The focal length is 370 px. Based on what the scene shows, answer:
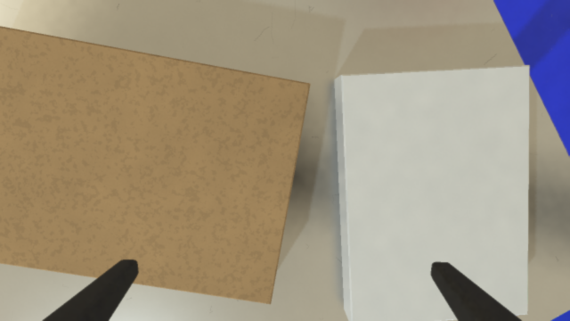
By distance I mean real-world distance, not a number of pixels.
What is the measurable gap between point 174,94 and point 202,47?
0.141ft

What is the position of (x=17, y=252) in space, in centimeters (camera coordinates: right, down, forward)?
(-13.6, 4.7, 18.9)

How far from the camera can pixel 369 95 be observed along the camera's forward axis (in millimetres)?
196

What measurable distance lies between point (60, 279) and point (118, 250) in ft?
0.209

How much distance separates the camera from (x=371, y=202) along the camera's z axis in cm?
20.2

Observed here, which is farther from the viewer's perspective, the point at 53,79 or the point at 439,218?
the point at 439,218

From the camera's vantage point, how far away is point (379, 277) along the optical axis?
0.206 m

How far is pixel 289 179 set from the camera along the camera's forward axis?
0.191 metres

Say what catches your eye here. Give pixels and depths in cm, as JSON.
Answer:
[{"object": "box", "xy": [144, 165], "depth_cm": 18.7}]

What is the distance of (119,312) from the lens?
22.5cm

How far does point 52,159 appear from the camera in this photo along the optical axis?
185 millimetres

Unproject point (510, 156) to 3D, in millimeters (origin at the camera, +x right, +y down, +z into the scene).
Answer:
(123, -2, 202)

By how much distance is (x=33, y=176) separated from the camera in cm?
18.6

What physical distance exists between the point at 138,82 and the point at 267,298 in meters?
0.129

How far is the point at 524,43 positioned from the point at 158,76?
1.266m

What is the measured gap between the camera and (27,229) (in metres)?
0.188

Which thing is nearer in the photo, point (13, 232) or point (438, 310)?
point (13, 232)

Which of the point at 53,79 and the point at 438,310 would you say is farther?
the point at 438,310
